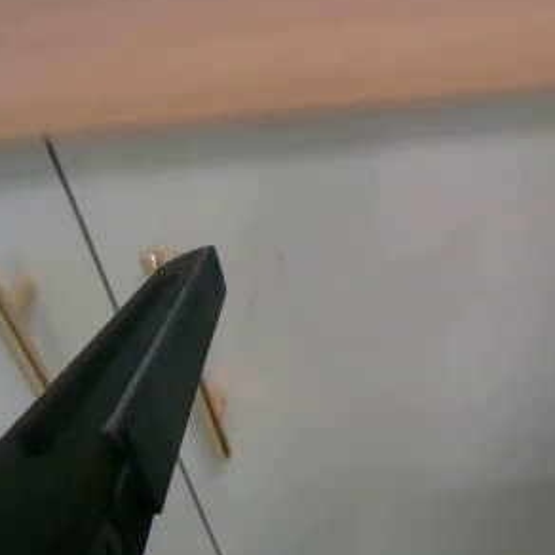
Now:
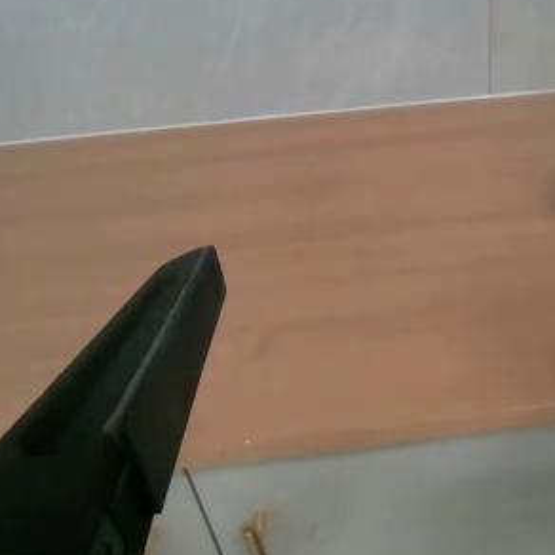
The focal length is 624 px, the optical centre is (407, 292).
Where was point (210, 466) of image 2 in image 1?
[85, 115]
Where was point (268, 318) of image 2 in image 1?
[199, 20]
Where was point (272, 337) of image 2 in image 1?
[200, 28]
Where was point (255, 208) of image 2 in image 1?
out of view
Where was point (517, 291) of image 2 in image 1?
out of view
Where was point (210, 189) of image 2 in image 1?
out of view
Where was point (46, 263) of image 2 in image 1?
out of view
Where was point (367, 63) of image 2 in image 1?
out of view
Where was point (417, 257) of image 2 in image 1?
out of view
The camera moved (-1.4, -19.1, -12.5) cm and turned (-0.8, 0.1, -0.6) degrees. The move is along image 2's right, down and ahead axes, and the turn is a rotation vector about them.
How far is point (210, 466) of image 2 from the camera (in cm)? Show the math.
Match in image 1: (85, 115)
Lens distortion: small
Corrected for the turn = (85, 115) rotated by (0.8, -0.1, 0.6) degrees = (84, 102)
Parallax in y = 102 - 466 = -364 px
Pixels from centre = 102 - 292 = -190 px
Depth = (focal length * move down - pixels from centre * move ahead) / parallax = (624 * (-19.1) - (-190) * (-12.5)) / (-364) = (-11918.4 - 2375) / (-364) = -14293.4 / (-364) = 39.3 cm
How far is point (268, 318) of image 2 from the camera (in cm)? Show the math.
Match in image 1: (199, 20)
Lens distortion: small
Corrected for the turn = (199, 20) rotated by (0.8, -0.1, 0.6) degrees = (199, 7)
Parallax in y = 7 - 318 = -311 px
Pixels from centre = 7 - 292 = -285 px
Depth = (focal length * move down - pixels from centre * move ahead) / parallax = (624 * (-19.1) - (-285) * (-12.5)) / (-311) = (-11918.4 - 3562.5) / (-311) = -15480.9 / (-311) = 49.8 cm
